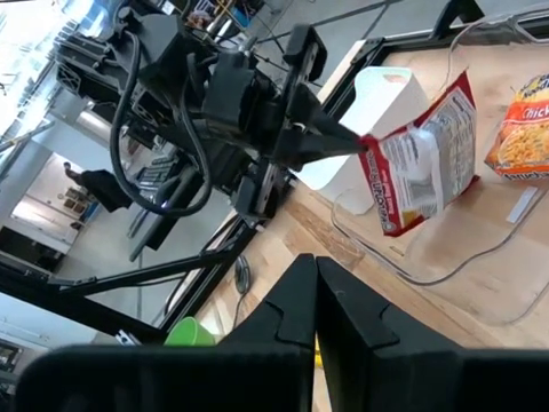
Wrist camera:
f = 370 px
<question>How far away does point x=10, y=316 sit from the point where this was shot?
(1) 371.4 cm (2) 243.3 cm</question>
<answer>1</answer>
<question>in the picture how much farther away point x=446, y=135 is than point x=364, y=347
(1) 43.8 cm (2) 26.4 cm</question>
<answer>2</answer>
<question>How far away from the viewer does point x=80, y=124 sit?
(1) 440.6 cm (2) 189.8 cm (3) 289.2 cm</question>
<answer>1</answer>
